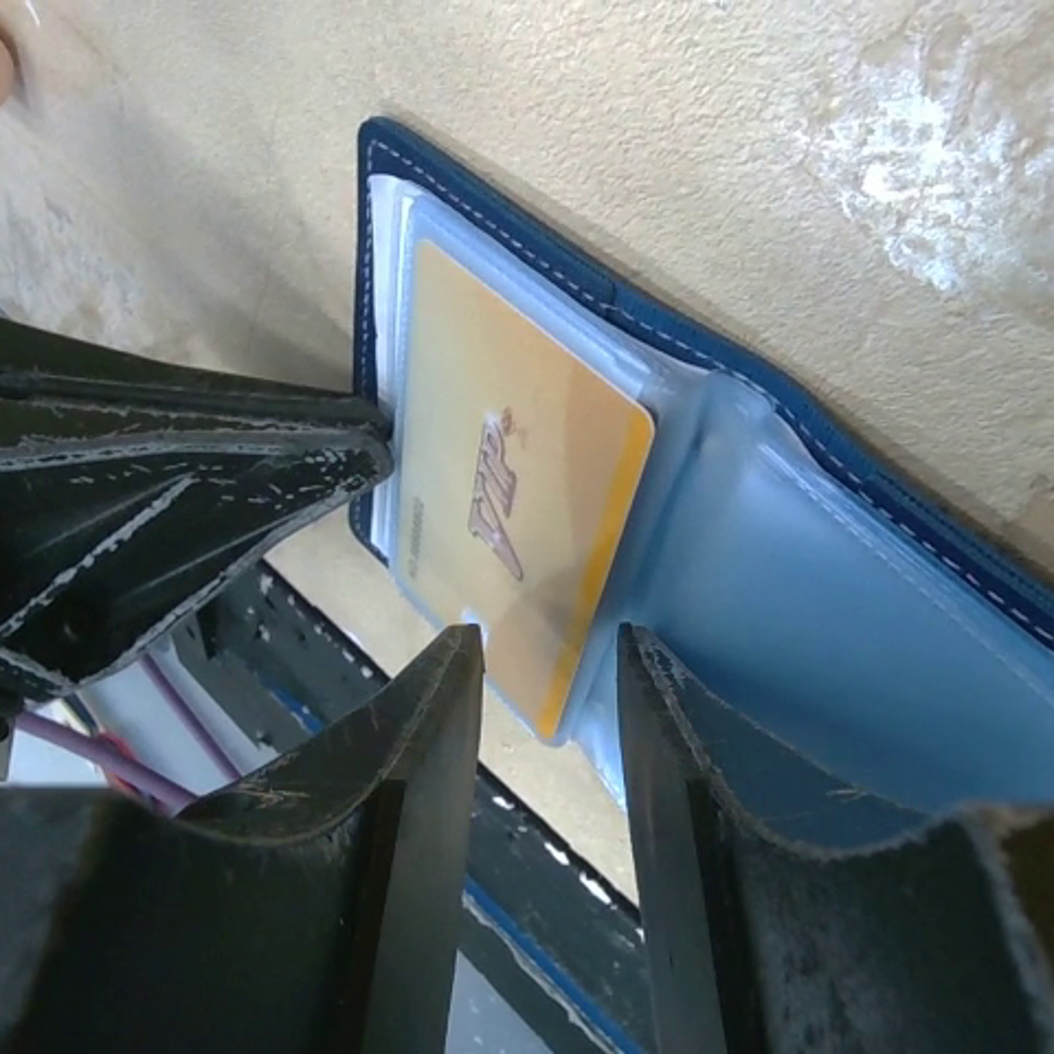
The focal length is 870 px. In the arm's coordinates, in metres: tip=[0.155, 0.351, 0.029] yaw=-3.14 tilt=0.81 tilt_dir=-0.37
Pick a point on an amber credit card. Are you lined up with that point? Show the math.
Amber credit card: at (523, 451)
Spot straight below the gripper: (567, 629)
Offset right in the image ≈ -0.010 m
Offset up in the image ≈ 0.032 m
Image right, in the arm's axes = (cos(yaw), sin(yaw)) = (cos(-3.14), sin(-3.14)) = (-1.000, -0.002)
Image up, in the arm's axes = (-sin(yaw), cos(yaw)) = (0.002, -1.000)
Move = offset right · image right + offset up · image up = -0.010 · (-1.000, -0.002) + 0.032 · (0.002, -1.000) = (0.010, -0.032) m
Target = tip + move = (0.155, 0.351) + (0.010, -0.032) = (0.165, 0.319) m
Length of the move = √(0.010² + (-0.032)²) = 0.034 m
Lined up (within 0.02 m)? 0.034 ≥ 0.02, so no
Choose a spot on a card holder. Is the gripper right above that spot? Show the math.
Card holder: at (850, 620)
Spot straight below the gripper: (567, 629)
Offset right in the image ≈ 0.047 m
Offset up in the image ≈ 0.029 m
Image right, in the arm's axes = (cos(yaw), sin(yaw)) = (cos(-3.14), sin(-3.14)) = (-1.000, -0.002)
Image up, in the arm's axes = (-sin(yaw), cos(yaw)) = (0.002, -1.000)
Move = offset right · image right + offset up · image up = 0.047 · (-1.000, -0.002) + 0.029 · (0.002, -1.000) = (-0.047, -0.029) m
Target = tip + move = (0.155, 0.351) + (-0.047, -0.029) = (0.108, 0.322) m
Length of the move = √((-0.047)² + (-0.029)²) = 0.055 m
Lined up (within 0.02 m)? 0.055 ≥ 0.02, so no
